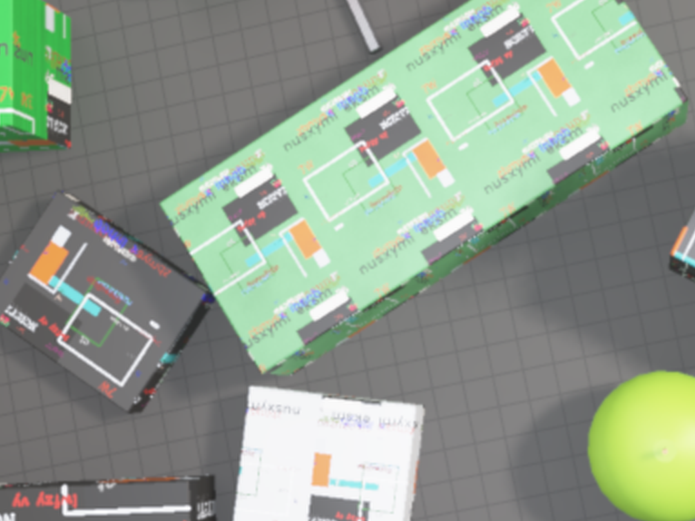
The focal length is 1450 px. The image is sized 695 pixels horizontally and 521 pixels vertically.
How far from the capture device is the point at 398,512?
2.314ft

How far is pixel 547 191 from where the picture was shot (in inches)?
26.54

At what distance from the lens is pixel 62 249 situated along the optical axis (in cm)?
76.1

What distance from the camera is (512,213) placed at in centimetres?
67.6

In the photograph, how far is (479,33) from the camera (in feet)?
2.244

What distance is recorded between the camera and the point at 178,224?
2.319 feet
